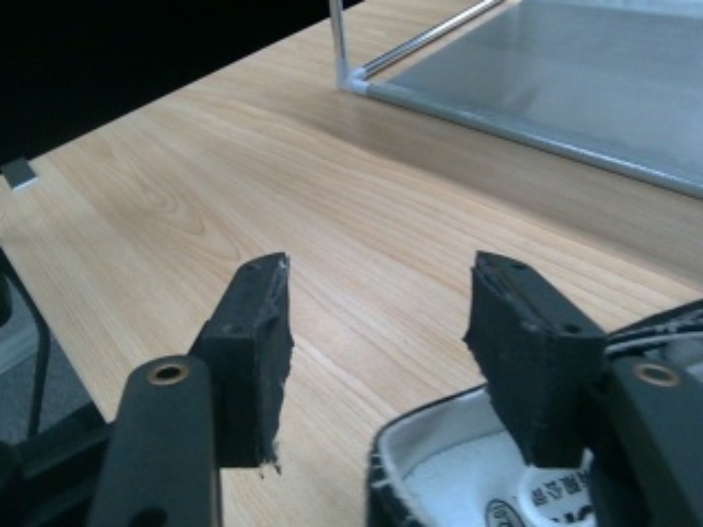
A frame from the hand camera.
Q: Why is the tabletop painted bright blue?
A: The tabletop isn't blue; it has a light tan wood-grain surface.
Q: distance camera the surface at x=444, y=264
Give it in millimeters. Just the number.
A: 249
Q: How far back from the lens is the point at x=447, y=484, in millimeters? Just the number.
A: 145
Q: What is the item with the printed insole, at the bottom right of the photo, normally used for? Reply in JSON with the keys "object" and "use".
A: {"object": "shoe", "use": "worn on the foot to protect it"}
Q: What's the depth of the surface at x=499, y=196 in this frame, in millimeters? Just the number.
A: 281
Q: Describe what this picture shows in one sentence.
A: A black two-fingered gripper is held over a light wood-grain table, with a shoe partly in view at the bottom right and a metal-framed rack at the top right.
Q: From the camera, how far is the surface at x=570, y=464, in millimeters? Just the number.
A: 77
